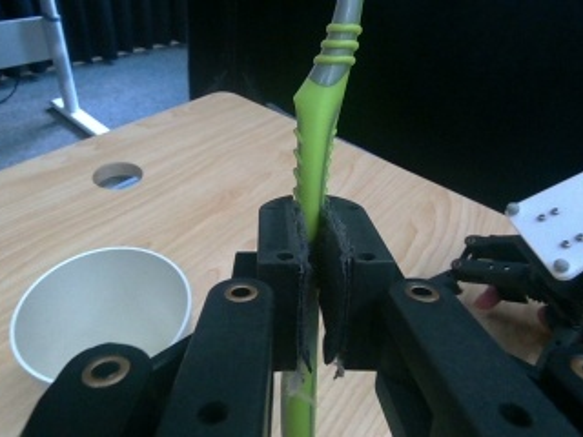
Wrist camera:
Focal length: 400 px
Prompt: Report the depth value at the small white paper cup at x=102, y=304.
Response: 21.4 cm.

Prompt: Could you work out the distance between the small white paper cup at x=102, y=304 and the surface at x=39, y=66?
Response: 221.0 cm.

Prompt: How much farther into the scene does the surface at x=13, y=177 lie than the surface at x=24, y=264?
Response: 8.0 cm.

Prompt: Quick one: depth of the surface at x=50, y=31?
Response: 139.7 cm.

